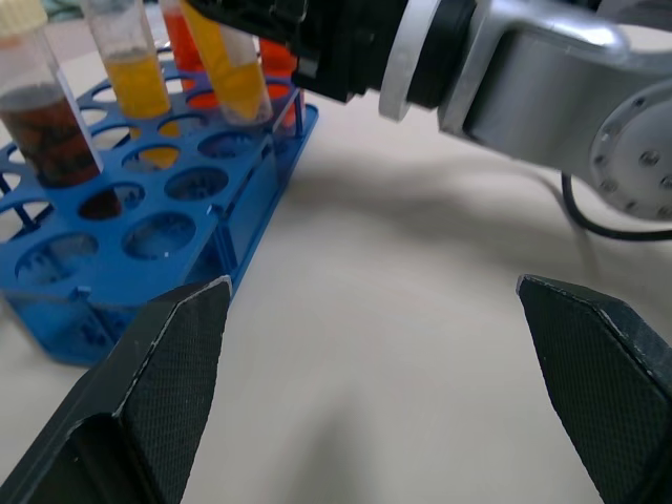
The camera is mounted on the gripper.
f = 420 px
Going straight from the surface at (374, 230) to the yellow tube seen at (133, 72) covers 0.157 m.
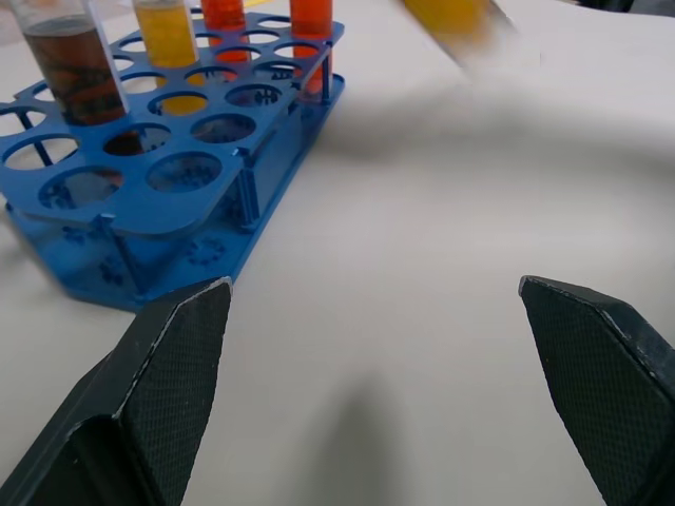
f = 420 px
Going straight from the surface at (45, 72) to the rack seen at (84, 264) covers 0.081 m.
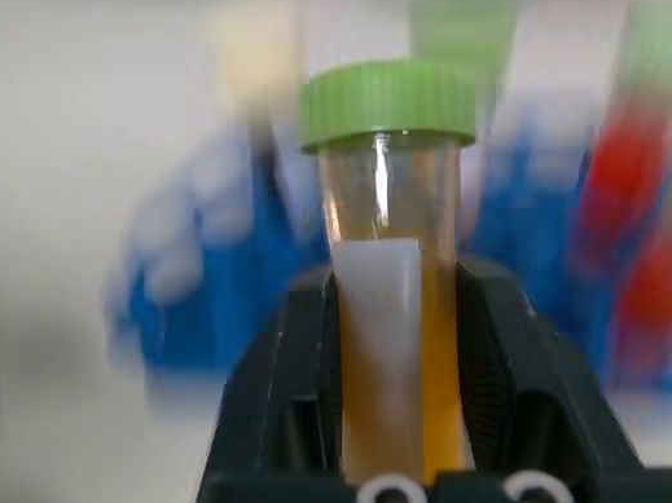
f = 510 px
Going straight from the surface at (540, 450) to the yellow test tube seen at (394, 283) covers 0.034 m.
